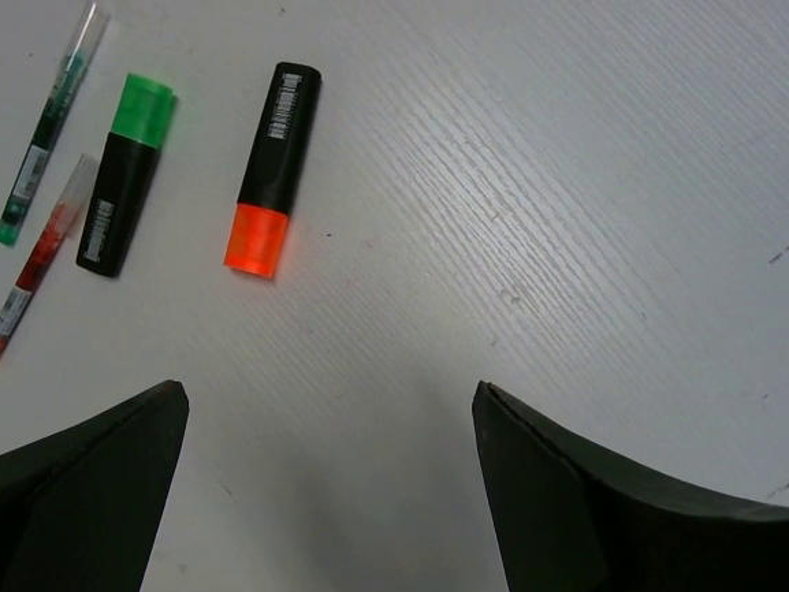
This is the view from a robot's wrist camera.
- Could you tell me how far to the left or right the orange-ended highlighter at (267, 192) is from the fingers?
- 3.6 centimetres to the left
- Which way should the end effector shift to line up with the green highlighter at (146, 108), left or right?
- left
- Is the red pen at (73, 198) on the gripper's right or left side?
- left
